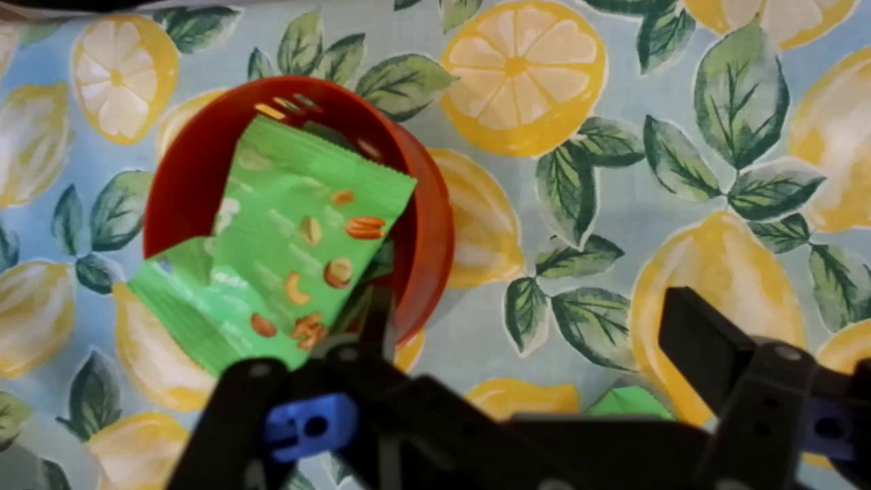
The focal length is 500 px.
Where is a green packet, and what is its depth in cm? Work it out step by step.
Pixel: (246, 288)
Edge pixels: (193, 358), (351, 151)
Span in the image = √((351 − 193)² + (358 − 151)²) = 260 px
Real span ≈ 9.7 cm
Distance from the camera = focal length × real span / span in the image = 500 × 9.7 / 260 = 18.7 cm
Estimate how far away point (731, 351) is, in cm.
12.5
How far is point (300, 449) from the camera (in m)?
0.115
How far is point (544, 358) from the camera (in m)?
0.236
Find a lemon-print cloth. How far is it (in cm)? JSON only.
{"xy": [639, 128], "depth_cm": 22.7}
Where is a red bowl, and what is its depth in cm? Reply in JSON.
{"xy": [186, 194], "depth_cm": 20.3}
